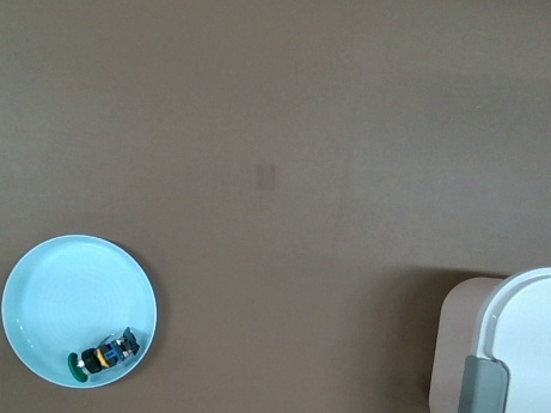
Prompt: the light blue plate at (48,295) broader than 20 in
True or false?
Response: False.

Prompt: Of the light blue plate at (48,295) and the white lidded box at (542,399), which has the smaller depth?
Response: Going with the white lidded box.

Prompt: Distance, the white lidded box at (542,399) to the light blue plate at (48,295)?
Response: That's roughly 21.0 in.

